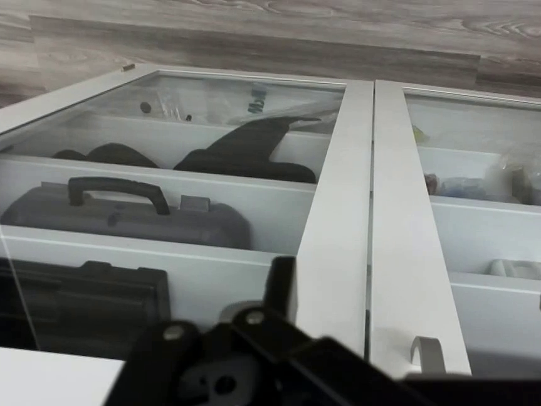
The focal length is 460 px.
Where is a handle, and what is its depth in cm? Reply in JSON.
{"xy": [425, 349], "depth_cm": 29.1}
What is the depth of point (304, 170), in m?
0.917
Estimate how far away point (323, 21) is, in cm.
124.3
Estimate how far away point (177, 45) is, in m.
1.304
